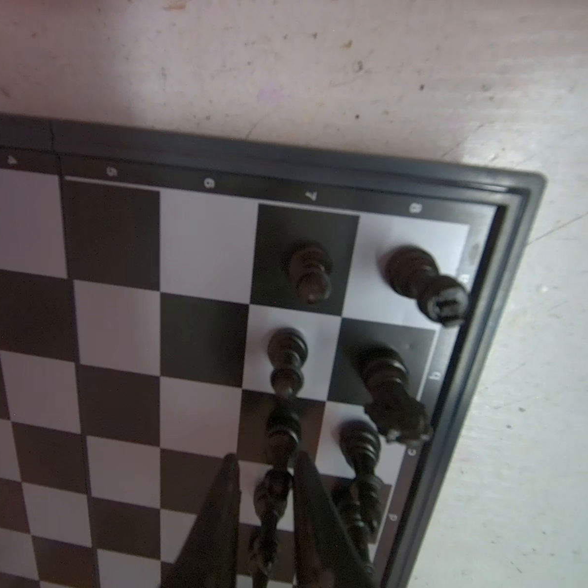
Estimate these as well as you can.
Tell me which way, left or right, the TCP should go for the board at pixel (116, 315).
Left.
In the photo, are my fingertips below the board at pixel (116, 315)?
Yes.
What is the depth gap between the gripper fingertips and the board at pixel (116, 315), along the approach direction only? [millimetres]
28 millimetres.
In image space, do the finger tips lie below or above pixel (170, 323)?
Below.
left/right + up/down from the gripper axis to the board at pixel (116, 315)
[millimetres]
Left by 45 millimetres, up by 35 millimetres.
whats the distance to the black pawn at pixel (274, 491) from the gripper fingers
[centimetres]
1.6 centimetres.
